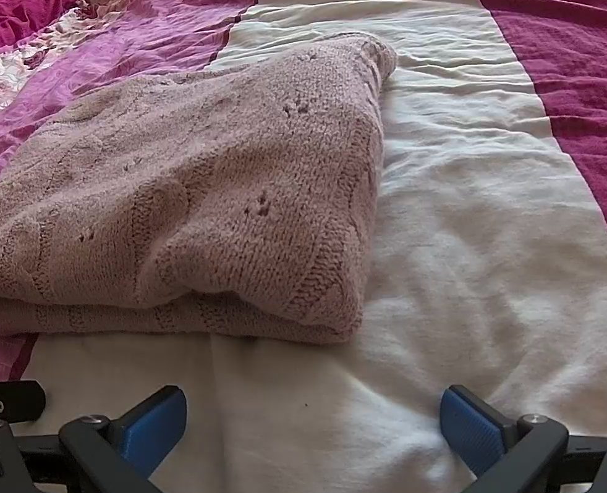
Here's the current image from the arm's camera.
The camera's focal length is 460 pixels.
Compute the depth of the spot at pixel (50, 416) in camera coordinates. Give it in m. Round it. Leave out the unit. 0.18
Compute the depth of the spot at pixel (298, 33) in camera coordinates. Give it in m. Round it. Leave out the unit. 0.46
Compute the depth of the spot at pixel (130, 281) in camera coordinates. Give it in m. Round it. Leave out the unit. 0.17
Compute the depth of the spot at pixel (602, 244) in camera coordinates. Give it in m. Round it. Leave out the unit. 0.17
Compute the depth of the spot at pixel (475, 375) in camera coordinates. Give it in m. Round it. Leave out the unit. 0.15
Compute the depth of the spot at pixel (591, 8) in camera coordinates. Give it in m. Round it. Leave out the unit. 0.34
